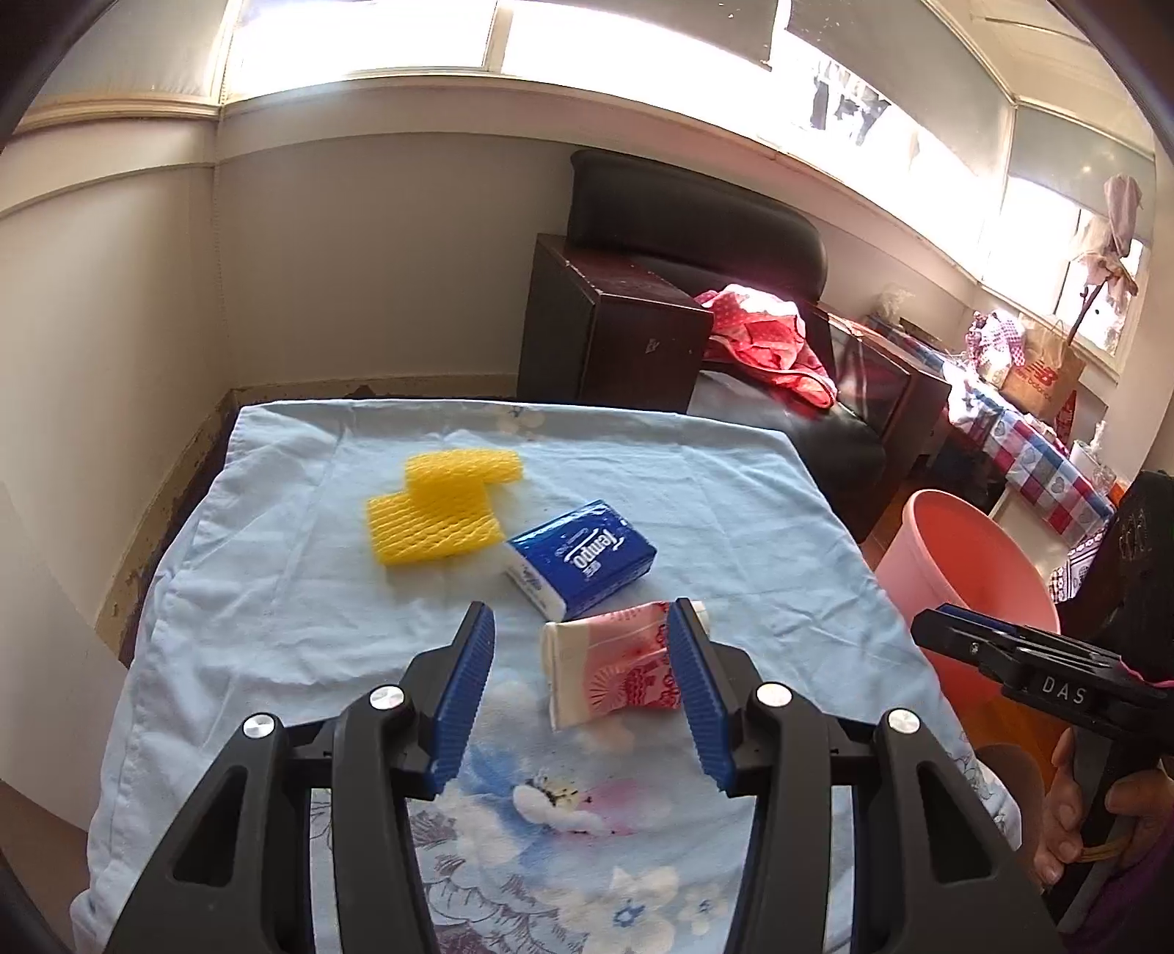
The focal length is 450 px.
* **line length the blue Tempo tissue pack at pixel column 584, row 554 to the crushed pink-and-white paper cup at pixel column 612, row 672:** 0.07 m.
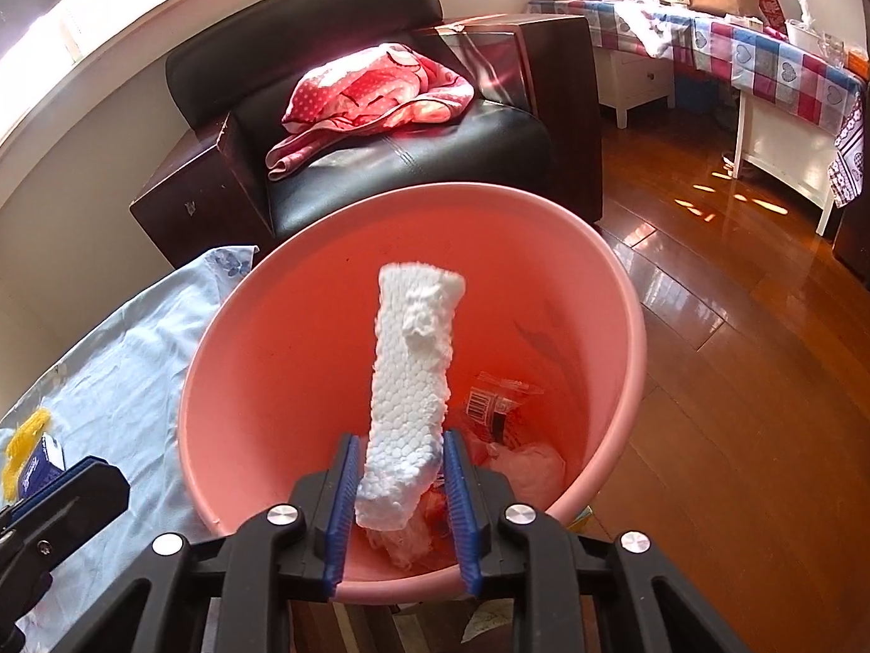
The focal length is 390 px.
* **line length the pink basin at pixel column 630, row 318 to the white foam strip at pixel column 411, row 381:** 0.08 m.
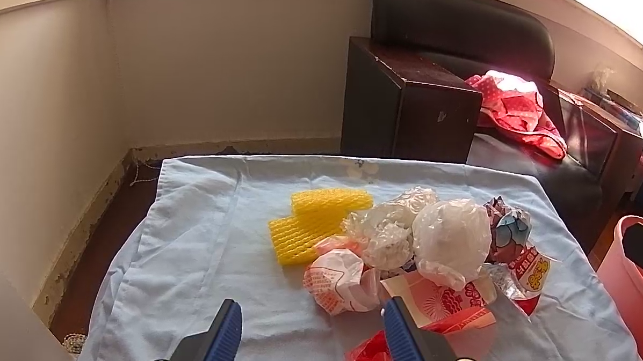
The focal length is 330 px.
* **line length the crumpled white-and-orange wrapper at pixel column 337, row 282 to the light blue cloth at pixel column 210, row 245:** 0.14 m.
